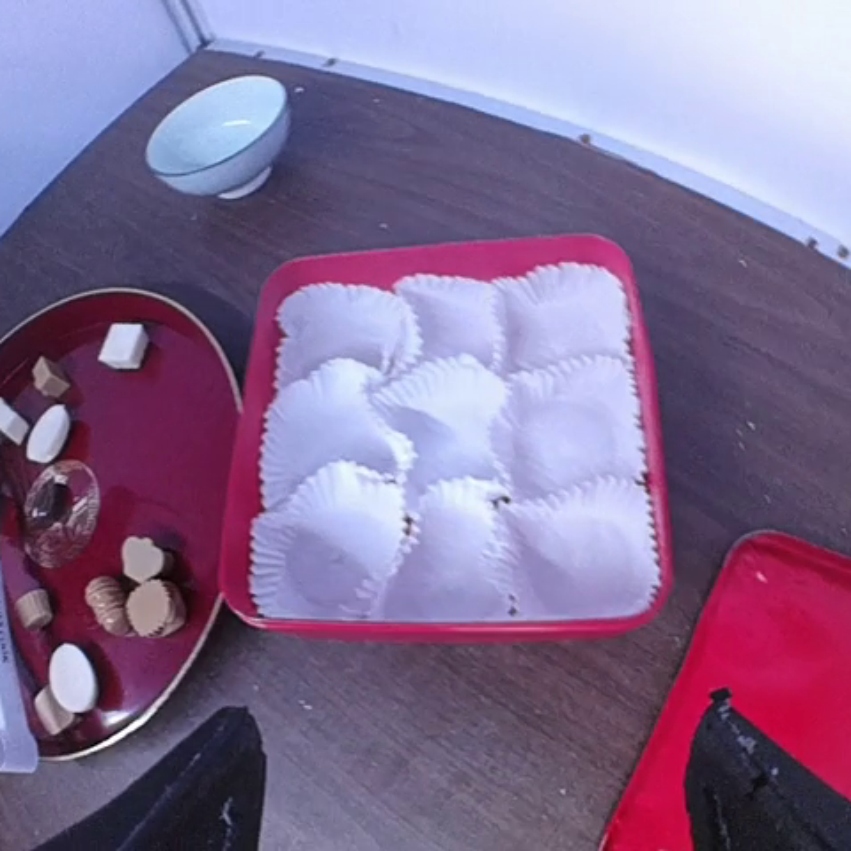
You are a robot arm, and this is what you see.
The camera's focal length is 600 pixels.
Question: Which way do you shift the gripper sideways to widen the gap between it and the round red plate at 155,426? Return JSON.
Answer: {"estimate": "right"}

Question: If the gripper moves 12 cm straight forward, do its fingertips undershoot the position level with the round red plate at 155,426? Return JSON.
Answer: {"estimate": true}

